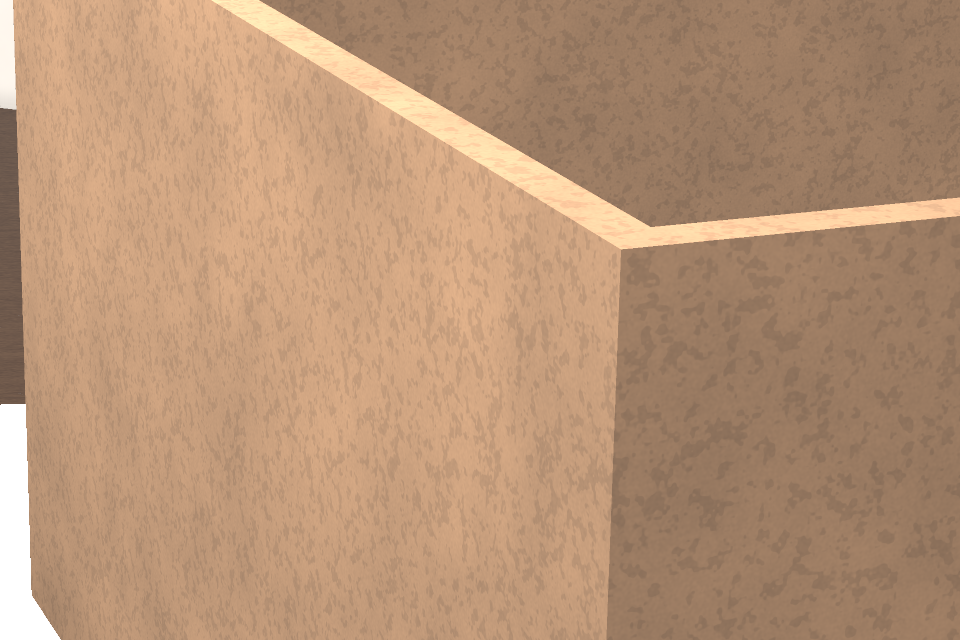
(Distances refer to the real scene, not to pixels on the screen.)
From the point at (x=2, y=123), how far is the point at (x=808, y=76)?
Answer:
385.0 cm
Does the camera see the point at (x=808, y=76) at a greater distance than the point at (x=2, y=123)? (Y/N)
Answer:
N
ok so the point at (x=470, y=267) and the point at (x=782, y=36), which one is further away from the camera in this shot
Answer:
The point at (x=782, y=36)
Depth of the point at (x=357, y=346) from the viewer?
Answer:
54.4 cm
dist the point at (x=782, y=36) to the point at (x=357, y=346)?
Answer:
36.8 cm
